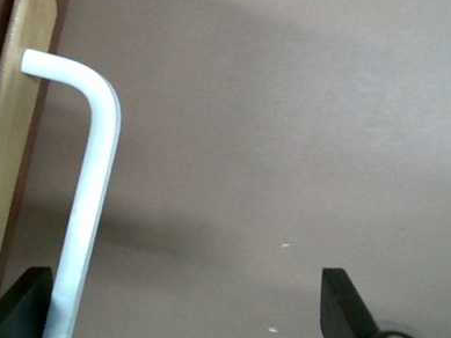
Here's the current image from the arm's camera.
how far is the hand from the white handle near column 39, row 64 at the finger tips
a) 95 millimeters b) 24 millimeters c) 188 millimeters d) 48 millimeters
a)
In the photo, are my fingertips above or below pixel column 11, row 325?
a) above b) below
a)
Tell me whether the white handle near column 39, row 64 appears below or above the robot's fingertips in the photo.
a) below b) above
b)
